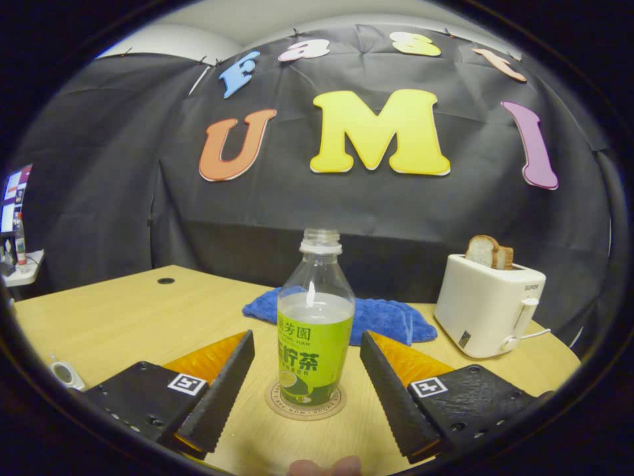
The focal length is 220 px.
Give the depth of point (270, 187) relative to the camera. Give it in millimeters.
Somewhere near 567 millimeters.
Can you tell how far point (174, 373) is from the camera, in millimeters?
Estimated at 61 millimeters.
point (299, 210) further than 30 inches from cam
no
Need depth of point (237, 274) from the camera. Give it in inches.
Roughly 24.3 inches.
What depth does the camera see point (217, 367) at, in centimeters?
It's about 8.5 centimeters away.
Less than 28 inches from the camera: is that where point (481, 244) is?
yes
